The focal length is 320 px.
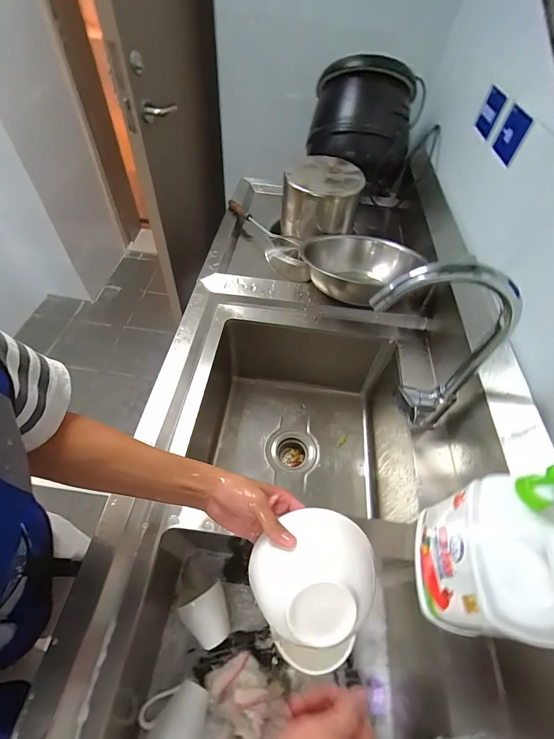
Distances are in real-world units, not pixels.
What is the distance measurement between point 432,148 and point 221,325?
881 mm

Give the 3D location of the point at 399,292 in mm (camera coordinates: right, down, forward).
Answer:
(152, -96, 402)

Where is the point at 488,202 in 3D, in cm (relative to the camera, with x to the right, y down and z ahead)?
(70.9, -56.0, 108.5)

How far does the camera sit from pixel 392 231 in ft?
3.412

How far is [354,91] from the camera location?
89.3cm

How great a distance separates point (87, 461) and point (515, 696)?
70.8cm

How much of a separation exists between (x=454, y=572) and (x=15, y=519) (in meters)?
0.440

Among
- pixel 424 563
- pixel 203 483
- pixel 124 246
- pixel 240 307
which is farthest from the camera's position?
pixel 124 246

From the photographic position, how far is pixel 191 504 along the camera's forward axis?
1.286 feet

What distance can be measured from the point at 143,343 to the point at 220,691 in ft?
4.709

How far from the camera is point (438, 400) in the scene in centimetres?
55.8

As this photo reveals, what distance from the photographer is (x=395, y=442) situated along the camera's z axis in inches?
27.24

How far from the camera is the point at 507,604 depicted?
0.964ft

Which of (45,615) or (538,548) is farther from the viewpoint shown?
(45,615)

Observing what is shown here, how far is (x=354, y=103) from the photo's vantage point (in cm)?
87.5

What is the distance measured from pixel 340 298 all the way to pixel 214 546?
1.953ft

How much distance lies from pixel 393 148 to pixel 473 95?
0.721 feet

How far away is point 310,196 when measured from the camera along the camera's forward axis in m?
0.809

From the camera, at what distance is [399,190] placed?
1.044m

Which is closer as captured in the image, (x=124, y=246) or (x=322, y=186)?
(x=322, y=186)

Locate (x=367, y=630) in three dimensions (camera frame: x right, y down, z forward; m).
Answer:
(0.167, 0.483, 0.601)

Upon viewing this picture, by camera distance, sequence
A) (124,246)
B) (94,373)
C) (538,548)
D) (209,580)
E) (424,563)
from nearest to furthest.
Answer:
(538,548) → (424,563) → (209,580) → (94,373) → (124,246)

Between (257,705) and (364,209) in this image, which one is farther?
(364,209)
